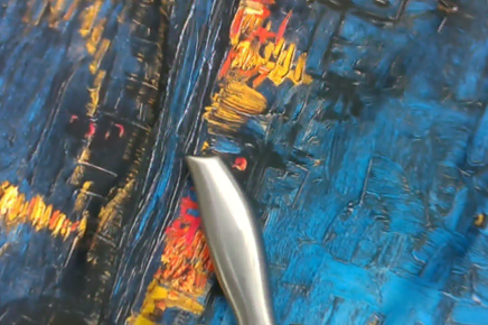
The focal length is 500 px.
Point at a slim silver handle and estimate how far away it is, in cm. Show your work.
Position in the image: (233, 233)
Edge pixels: (212, 258), (262, 247)
Span in pixels = sqrt((262 - 212)^2 + (258 - 247)^2) = 51 px
Physical span: about 2.9 cm
Distance from the camera = focal length * physical span / span in pixels = 500 * 2.9 / 51 = 28.4 cm
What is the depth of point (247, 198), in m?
0.30
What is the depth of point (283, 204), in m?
0.31
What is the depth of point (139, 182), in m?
0.31
